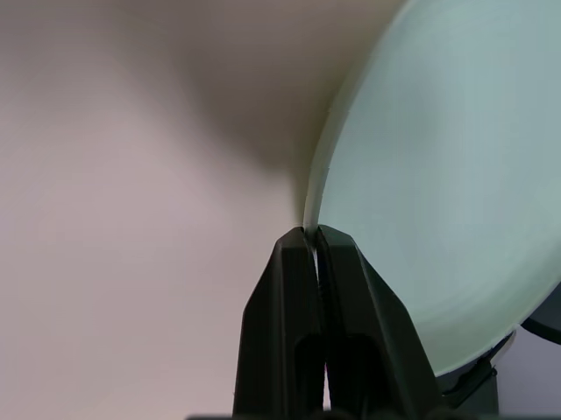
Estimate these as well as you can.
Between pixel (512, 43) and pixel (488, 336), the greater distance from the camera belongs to pixel (488, 336).
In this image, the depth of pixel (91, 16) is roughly 10 cm.
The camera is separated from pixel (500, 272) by 17 cm.
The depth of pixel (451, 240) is 16 cm.
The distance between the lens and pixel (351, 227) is 12 cm.
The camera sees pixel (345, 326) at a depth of 6 cm.
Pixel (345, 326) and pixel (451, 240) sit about 11 cm from each other.
